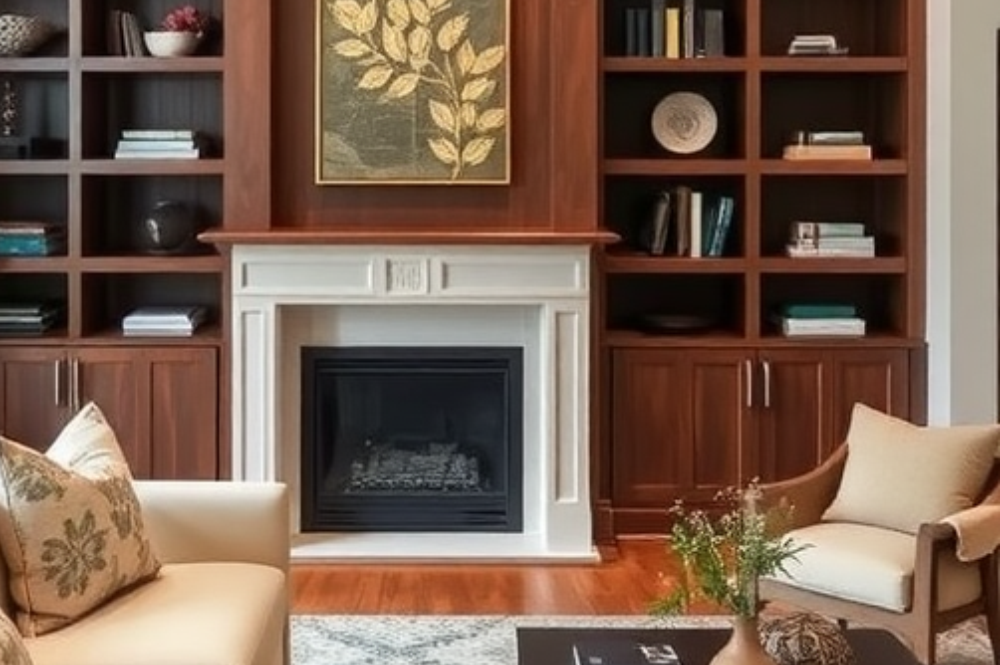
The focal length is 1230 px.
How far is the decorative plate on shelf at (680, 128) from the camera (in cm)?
488.3
